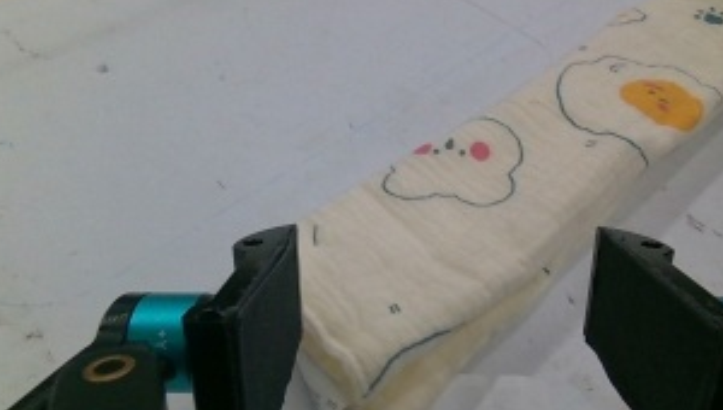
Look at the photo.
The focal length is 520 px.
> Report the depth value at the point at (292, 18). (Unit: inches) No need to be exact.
12 in
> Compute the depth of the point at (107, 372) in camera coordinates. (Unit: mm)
67 mm
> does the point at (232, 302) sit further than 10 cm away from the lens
nope
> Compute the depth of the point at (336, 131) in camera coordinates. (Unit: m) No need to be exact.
0.24 m
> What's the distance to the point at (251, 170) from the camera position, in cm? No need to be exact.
23 cm
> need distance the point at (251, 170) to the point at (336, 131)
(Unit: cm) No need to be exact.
4 cm
